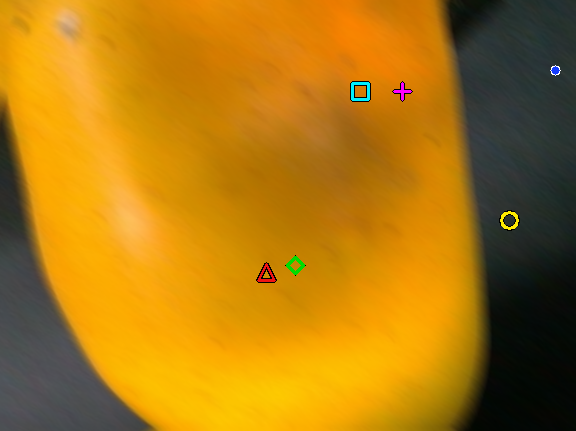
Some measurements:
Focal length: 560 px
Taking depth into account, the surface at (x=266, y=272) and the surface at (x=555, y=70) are 88 millimeters apart.
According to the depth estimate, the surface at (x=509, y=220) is 115 millimeters from the camera.
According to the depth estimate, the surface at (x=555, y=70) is 117 millimeters from the camera.
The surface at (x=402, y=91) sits 65 millimeters from the camera.
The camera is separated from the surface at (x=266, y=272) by 62 millimeters.
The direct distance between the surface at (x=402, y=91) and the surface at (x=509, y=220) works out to 61 millimeters.
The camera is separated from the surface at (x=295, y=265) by 62 millimeters.
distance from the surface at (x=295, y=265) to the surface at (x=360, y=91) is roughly 21 millimeters
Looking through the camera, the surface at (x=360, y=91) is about 63 millimeters away.
